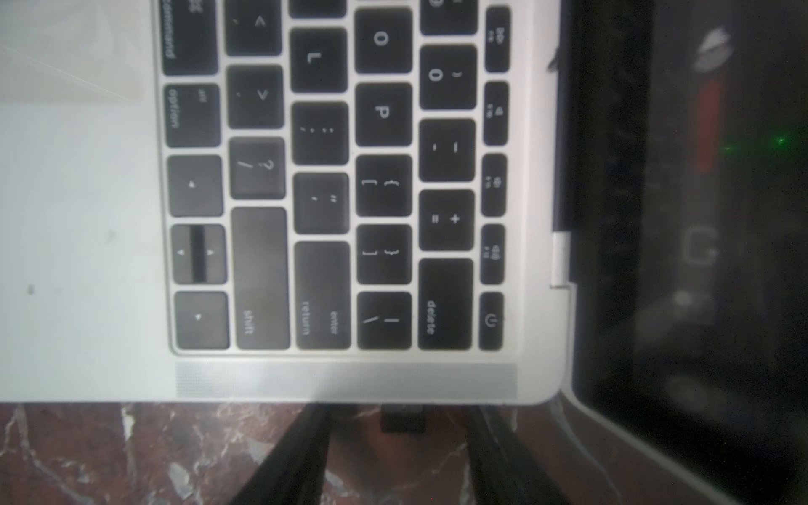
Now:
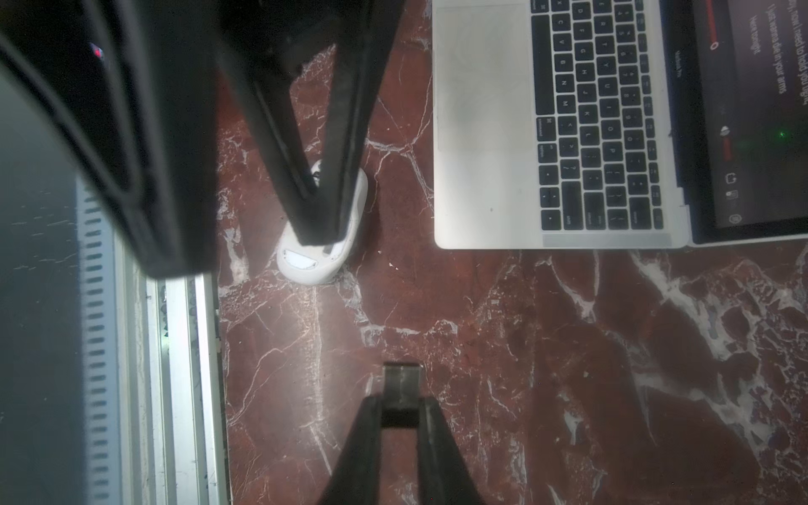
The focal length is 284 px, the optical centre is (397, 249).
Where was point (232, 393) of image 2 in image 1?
out of view
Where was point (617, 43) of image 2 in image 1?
out of view
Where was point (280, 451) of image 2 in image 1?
out of view
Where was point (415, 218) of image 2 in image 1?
out of view
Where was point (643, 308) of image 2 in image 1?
out of view
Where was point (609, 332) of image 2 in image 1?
out of view
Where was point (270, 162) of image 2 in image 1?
moved
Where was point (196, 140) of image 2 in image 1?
moved
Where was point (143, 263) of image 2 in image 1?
moved
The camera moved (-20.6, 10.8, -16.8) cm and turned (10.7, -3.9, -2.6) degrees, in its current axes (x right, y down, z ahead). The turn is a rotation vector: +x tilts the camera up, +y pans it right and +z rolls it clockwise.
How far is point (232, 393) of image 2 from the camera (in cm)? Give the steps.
Match in image 1: out of view, so can't triangulate
Depth ~ 26.5 cm
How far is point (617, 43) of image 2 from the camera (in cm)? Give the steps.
Match in image 1: out of view, so can't triangulate
Depth ~ 26.0 cm
